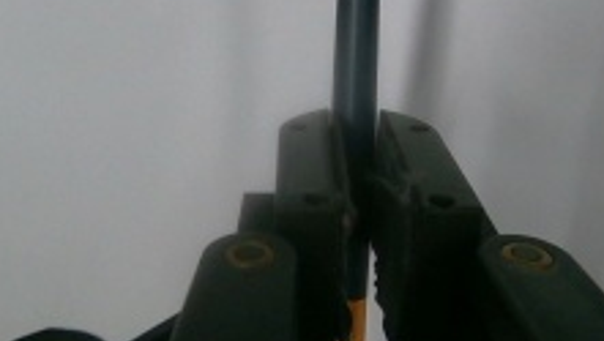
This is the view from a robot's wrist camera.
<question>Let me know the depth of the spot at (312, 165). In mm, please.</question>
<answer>About 85 mm from the camera.</answer>
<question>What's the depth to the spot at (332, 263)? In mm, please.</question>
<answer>It's roughly 76 mm from the lens.</answer>
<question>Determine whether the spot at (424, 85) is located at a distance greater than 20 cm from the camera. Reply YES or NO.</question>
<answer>NO.</answer>
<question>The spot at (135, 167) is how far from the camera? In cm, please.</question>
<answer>Depth: 16.5 cm.</answer>
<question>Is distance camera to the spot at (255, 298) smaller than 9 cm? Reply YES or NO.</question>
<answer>YES.</answer>
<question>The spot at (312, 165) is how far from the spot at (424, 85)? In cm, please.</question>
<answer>I'd say 8.0 cm.</answer>
